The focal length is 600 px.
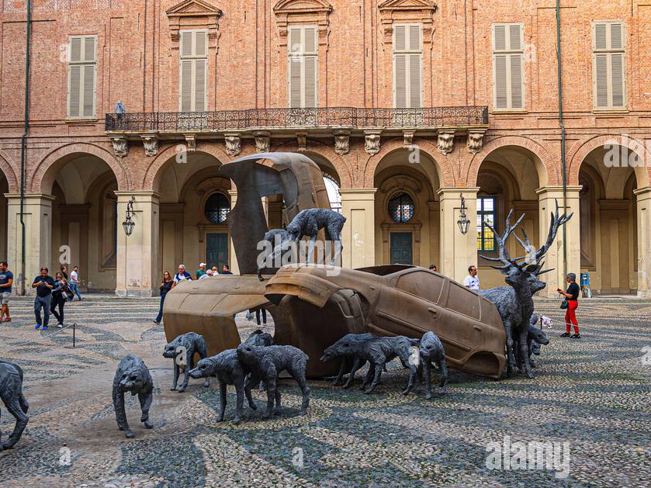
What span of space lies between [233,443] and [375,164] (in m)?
23.2

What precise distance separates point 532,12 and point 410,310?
2472cm

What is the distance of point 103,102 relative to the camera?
27721 millimetres

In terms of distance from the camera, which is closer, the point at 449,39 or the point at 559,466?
the point at 559,466

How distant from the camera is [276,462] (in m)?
4.23

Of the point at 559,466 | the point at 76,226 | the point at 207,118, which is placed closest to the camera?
the point at 559,466

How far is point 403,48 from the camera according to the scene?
2778 cm

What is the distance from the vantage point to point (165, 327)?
870 cm

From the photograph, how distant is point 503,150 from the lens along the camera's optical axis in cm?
2906

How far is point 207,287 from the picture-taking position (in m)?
8.46

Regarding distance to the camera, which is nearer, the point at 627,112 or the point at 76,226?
the point at 627,112

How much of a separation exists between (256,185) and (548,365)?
204 inches

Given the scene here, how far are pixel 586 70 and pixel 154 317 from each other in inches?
851

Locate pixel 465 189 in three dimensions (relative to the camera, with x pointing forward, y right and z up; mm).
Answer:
(26969, 6131, 2331)

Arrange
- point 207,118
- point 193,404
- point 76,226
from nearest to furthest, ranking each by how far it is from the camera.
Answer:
point 193,404
point 207,118
point 76,226

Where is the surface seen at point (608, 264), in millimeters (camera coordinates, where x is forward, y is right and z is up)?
(32502, 14928, -1130)

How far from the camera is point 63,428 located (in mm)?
5125

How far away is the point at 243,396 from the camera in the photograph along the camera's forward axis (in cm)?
590

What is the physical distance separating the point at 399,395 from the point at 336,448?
2431 mm

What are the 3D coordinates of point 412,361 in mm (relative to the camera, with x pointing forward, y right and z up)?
(6728, 973, -1323)

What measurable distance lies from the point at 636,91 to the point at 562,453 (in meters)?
26.9

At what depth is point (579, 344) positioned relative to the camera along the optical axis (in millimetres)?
11700

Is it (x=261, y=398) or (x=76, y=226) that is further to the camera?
(x=76, y=226)
